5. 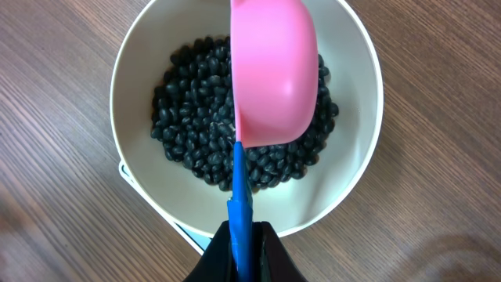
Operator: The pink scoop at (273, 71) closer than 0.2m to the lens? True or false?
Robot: true
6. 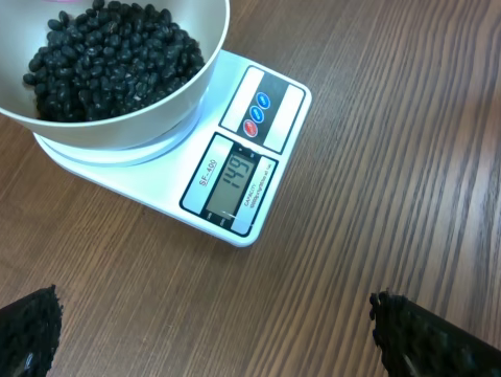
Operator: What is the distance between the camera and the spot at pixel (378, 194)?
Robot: roughly 0.290m
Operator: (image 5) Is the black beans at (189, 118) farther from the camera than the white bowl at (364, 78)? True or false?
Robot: true
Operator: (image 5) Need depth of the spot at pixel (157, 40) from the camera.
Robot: roughly 0.180m
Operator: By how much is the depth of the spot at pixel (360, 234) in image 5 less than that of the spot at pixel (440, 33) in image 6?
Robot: 0.119m
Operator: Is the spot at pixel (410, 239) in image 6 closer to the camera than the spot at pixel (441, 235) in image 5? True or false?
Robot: false
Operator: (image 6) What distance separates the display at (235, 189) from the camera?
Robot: roughly 0.257m
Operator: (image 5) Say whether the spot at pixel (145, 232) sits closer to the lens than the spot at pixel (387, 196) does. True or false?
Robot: false
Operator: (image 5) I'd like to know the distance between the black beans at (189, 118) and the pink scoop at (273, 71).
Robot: roughly 0.110m
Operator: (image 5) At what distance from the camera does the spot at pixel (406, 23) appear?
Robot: roughly 0.221m
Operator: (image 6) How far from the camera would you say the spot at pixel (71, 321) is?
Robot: roughly 0.229m
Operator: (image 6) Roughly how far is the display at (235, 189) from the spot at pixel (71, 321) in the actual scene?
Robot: roughly 0.151m
